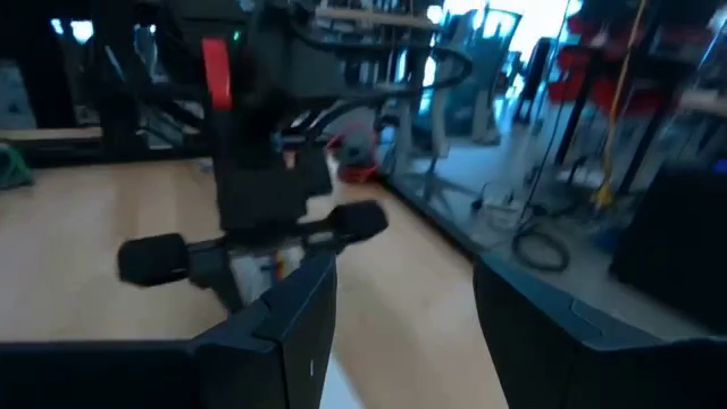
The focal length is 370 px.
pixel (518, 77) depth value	3.03 meters
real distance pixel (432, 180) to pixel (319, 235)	2.25 meters
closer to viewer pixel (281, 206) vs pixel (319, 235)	pixel (281, 206)
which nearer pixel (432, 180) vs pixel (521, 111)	pixel (432, 180)
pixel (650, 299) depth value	1.73 meters
